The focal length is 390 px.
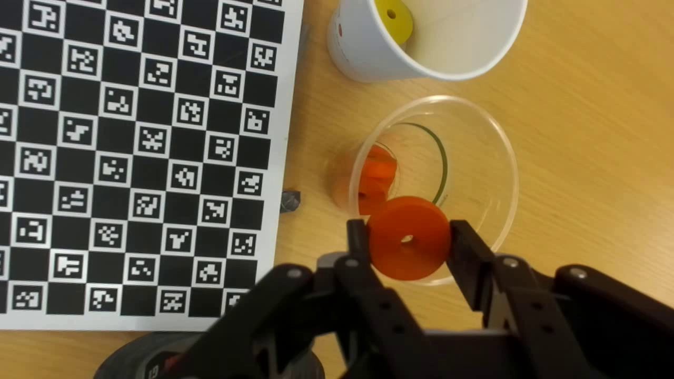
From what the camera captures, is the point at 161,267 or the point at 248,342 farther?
the point at 161,267

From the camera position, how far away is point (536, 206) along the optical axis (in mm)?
335

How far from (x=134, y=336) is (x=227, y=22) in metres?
0.207

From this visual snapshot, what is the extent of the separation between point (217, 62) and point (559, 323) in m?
0.217

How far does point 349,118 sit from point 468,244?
0.158 metres

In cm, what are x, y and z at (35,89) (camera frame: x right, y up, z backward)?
(-16.7, 5.7, -21.2)

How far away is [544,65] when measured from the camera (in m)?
0.319

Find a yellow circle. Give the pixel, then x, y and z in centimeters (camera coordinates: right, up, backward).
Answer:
(397, 18), at (3.9, 11.5, -25.7)

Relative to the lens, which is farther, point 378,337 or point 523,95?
point 523,95

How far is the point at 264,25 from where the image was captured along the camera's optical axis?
0.771 feet

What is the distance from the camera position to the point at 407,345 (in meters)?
0.082

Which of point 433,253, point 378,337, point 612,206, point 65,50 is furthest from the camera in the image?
point 612,206

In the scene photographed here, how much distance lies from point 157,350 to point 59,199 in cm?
10.3

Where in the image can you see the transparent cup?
[510, 158]

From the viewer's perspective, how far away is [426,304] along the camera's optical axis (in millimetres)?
318

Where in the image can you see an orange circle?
(407, 249)

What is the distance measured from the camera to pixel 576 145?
33.8cm

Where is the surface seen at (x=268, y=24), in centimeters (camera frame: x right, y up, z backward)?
(-4.3, 10.2, -23.5)

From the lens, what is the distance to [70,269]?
0.227 meters

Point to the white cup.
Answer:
[468,31]

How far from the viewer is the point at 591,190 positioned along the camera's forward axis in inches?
13.74
